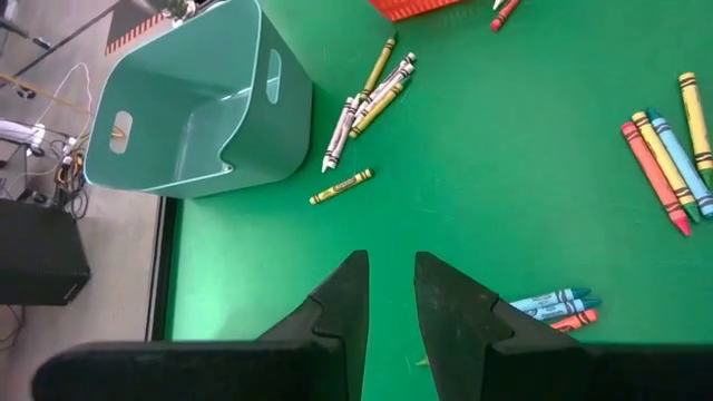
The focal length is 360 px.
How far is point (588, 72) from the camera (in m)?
0.31
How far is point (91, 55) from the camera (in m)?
3.01
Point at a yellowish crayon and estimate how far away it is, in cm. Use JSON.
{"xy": [368, 173], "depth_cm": 37.9}
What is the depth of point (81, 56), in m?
3.10
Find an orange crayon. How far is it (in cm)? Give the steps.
Position in the image: (650, 166)
Edge pixels: (626, 124), (688, 234)
Apparent span = sqrt((688 - 626)**2 + (234 - 124)**2) = 126 px
True span ~ 9.1 cm
Depth = focal length * true span / apparent span = 360 * 9.1 / 126 = 26.0 cm
